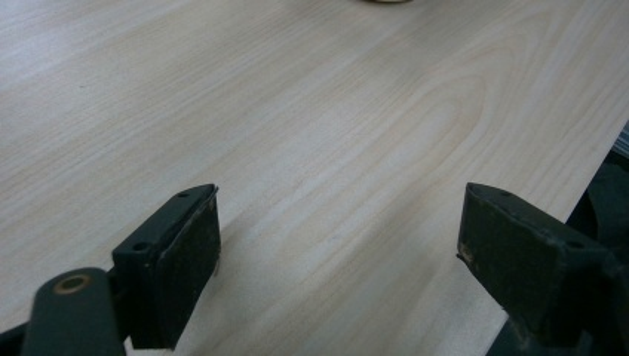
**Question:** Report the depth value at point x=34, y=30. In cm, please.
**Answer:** 14.4 cm or so.

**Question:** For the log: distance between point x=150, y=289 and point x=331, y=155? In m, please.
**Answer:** roughly 0.085 m

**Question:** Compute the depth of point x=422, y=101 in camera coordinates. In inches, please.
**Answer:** Point x=422, y=101 sits about 5.8 in away.

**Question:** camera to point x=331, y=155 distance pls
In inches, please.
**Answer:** It's roughly 5.1 in from the lens.

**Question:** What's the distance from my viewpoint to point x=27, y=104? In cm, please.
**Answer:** Approximately 12.6 cm.

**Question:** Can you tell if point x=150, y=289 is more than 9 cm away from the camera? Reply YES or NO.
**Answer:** NO

